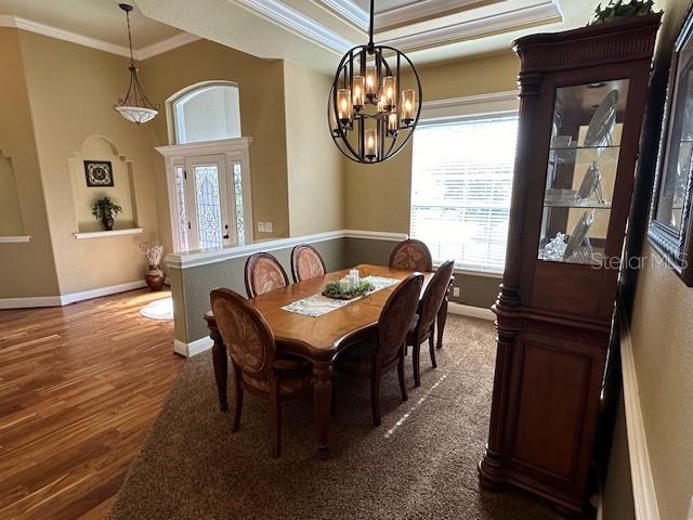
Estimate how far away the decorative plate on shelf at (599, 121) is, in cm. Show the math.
Endpoints: (613, 89), (595, 146)
Real size: about 25.7 cm
Size in the image = sqrt((613 - 595)^2 + (146 - 89)^2) = 60 px
Focal length: about 370 px
Distance from the camera = focal length * real size / size in the image = 370 * 25.7 / 60 = 158.5 cm
